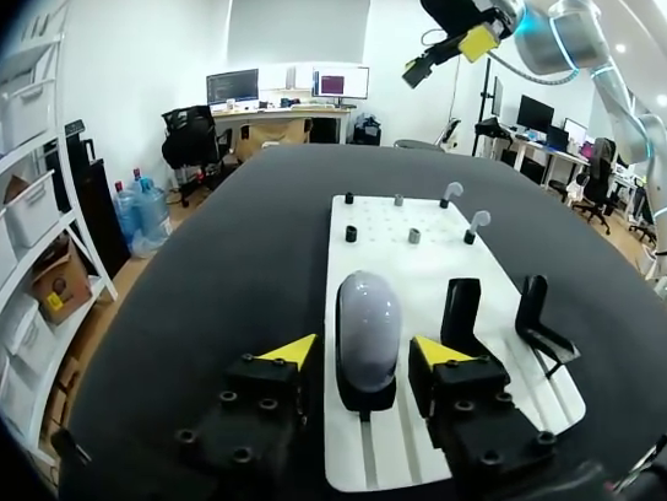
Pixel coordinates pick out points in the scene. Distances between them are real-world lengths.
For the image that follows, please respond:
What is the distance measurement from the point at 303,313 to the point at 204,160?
2042 mm

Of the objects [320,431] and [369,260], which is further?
[369,260]

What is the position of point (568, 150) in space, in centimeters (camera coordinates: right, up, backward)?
(278.0, 119.9, -195.3)

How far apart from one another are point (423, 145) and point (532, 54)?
1.44 meters

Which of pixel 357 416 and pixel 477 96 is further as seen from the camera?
pixel 477 96

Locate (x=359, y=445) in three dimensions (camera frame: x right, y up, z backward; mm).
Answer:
(9, -92, -96)

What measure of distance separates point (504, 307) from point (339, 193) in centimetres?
25.6

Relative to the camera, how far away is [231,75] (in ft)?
6.67

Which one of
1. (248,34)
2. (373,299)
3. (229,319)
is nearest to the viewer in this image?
(373,299)

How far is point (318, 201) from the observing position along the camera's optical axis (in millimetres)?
326

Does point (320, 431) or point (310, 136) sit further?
point (310, 136)

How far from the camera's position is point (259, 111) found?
197.0 cm

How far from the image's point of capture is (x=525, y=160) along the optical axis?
1.92 meters

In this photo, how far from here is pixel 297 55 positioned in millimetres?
2121

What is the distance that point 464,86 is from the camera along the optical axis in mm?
2180

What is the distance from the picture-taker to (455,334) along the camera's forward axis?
13.3 cm

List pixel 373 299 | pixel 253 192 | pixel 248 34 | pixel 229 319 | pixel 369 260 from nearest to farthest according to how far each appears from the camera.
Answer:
pixel 373 299 → pixel 229 319 → pixel 369 260 → pixel 253 192 → pixel 248 34

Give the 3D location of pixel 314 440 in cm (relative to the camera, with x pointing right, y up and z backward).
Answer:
(-1.3, -9.6, -10.5)

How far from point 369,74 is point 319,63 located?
0.54 meters

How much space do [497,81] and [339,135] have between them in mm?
1530

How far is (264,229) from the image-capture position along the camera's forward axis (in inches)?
10.75

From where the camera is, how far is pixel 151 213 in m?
1.39
